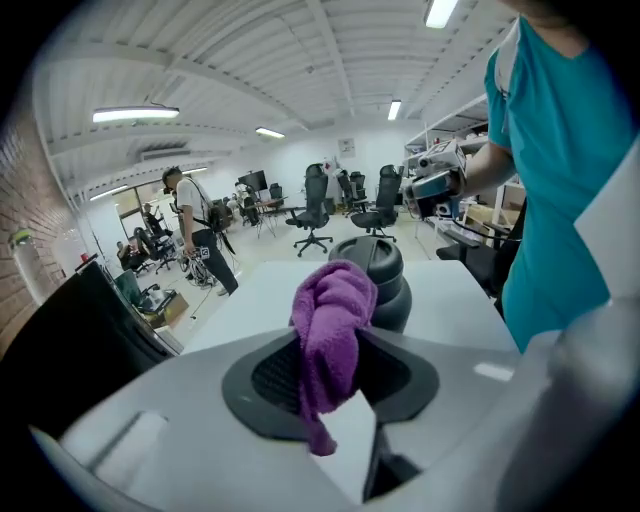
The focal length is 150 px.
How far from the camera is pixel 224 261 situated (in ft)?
4.49

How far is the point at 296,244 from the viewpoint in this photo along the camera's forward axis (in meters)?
2.64

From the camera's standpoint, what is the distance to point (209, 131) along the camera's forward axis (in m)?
2.57

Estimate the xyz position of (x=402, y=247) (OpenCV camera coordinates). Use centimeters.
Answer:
(118.7, -8.4, 212.3)

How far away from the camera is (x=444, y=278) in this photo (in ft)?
1.34

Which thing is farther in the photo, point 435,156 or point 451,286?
point 451,286

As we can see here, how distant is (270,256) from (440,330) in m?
2.47

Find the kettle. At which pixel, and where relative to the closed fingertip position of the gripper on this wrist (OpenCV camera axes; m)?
[377, 275], offset (0.051, -0.029, 0.049)

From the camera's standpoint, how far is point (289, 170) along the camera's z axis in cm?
463.7

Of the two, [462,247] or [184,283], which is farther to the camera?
[184,283]

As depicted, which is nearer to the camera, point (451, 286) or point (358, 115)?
point (451, 286)

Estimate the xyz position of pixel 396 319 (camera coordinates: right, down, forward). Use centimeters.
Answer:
(9.4, 8.5, 17.4)

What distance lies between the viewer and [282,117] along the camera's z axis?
3.09 metres

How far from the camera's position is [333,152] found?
13.745 feet

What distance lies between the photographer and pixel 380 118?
11.264ft

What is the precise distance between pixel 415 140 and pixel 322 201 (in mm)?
3150

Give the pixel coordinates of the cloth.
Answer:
[332, 321]

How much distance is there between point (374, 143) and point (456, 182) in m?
4.92

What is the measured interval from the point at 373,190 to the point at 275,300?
478.9cm
